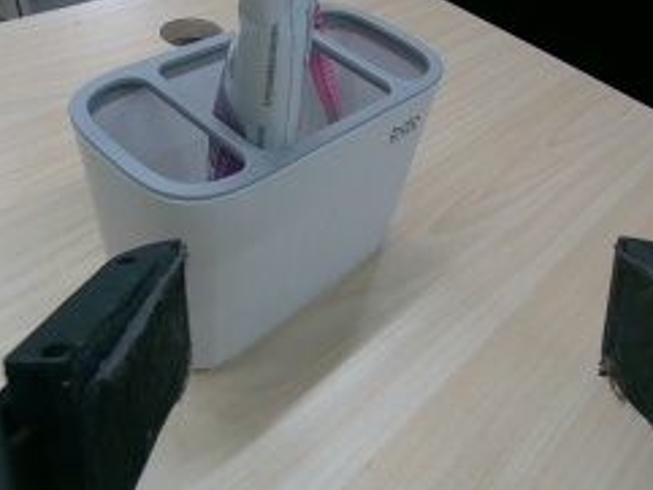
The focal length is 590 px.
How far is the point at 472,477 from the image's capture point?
0.247 meters

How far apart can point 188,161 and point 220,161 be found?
2.9cm

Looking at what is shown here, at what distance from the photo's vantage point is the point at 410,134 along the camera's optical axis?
26.1cm

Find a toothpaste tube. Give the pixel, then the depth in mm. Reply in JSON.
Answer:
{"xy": [275, 33], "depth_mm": 154}

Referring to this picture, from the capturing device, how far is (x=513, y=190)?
0.381 meters

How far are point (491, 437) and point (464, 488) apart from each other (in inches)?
1.11

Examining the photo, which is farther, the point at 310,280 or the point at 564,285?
the point at 564,285

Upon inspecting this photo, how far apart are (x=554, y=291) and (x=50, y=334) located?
0.302 meters

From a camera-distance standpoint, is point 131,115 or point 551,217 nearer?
point 131,115

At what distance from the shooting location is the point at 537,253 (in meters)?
0.345

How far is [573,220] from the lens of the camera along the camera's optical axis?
0.368 metres

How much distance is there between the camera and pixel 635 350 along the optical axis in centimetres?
8.8

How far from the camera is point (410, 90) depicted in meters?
0.237

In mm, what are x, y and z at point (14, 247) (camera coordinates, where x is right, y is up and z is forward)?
(-154, -1, 297)

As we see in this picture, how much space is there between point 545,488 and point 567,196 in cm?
20.4

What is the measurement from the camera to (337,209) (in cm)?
25.0

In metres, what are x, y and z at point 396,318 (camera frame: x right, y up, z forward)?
(0.036, -0.037, 0.299)

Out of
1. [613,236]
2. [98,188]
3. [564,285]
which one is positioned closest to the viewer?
[98,188]
